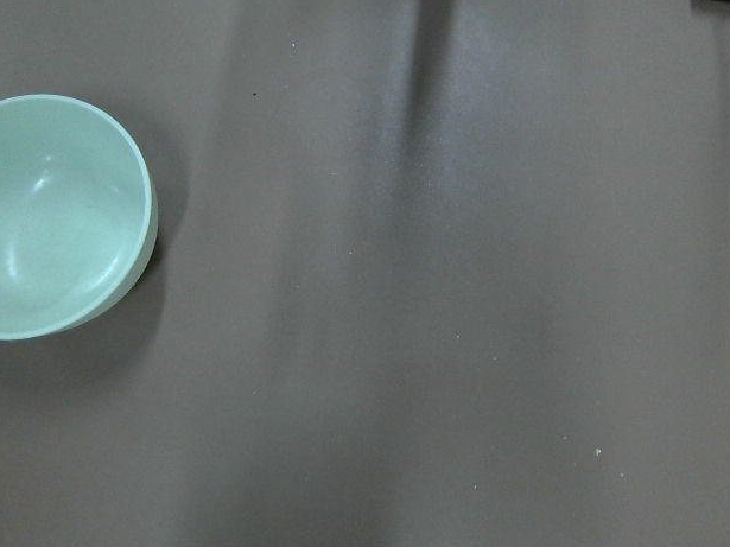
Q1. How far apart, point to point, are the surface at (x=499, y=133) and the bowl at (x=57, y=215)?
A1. ~28.2cm

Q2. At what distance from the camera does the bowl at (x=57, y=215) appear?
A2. ~34.0cm

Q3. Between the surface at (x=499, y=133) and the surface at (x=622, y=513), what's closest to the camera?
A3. the surface at (x=622, y=513)

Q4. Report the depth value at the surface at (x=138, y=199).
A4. ~33.2cm

